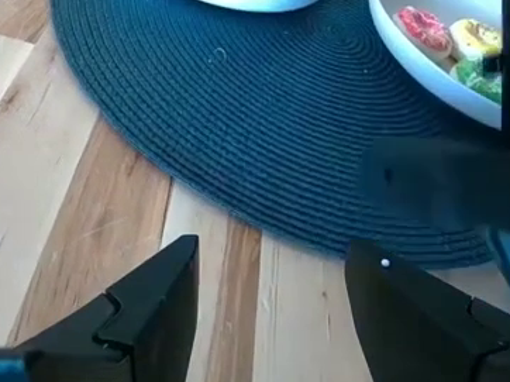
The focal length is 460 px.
Which direction of camera yaw, left or right, would bring the green donut closer to the middle of the image?
A) left
B) right
B)
Would a leftward sideways sweep of the gripper, in the camera's view, be the direction that could clip the green donut?
A) no
B) yes
A)
